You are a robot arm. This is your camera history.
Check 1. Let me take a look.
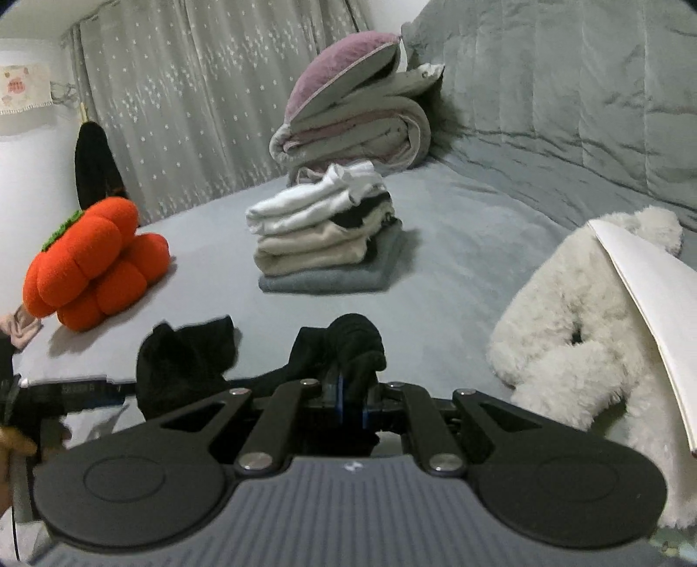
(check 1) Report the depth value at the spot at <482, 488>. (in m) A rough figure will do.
That's 0.05m.
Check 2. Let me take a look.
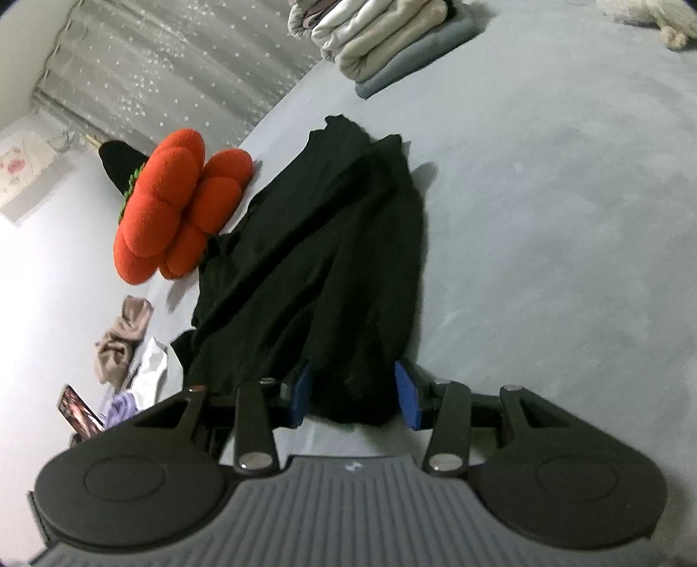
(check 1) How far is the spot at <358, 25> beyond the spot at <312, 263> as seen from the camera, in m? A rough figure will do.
by 1.35m
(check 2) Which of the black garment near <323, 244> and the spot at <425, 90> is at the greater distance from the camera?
I'd go with the spot at <425, 90>.
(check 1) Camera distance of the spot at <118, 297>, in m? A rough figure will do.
Looks like 0.55m.
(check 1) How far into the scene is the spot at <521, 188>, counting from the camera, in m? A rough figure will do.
I'd say 0.48m.
